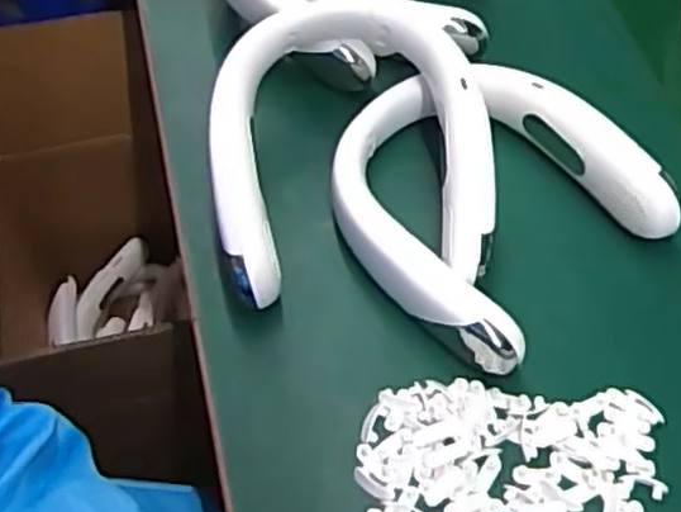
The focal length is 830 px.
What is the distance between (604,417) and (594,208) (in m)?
0.160

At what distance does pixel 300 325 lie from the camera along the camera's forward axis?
563mm

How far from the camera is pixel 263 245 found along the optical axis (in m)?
0.538

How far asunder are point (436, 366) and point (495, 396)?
0.042 metres

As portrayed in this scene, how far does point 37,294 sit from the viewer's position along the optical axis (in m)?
1.144

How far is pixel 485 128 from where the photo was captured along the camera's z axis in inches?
21.97

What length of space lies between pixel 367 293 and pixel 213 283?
10.5 centimetres

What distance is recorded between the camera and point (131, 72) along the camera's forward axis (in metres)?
1.023

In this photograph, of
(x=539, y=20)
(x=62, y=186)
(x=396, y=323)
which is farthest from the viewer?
(x=62, y=186)

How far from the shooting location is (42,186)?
3.487ft

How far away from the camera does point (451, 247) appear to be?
546mm

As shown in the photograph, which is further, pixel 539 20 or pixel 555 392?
pixel 539 20

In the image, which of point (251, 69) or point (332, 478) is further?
point (251, 69)

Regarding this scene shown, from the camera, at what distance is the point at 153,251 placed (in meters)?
1.287

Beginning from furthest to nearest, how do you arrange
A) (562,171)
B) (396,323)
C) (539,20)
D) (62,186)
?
(62,186) > (539,20) > (562,171) > (396,323)

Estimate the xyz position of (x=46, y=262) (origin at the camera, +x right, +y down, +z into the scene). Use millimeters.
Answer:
(-405, 10, 1139)

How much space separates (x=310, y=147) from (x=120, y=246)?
67.0 centimetres

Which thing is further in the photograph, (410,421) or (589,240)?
(589,240)

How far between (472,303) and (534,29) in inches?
12.17

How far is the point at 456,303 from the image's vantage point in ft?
1.712

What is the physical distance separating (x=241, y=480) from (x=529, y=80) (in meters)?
0.352

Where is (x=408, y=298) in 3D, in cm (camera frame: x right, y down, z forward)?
(4.3, 2.7, 53.5)

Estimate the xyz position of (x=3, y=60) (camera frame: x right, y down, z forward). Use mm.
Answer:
(-378, -219, 921)
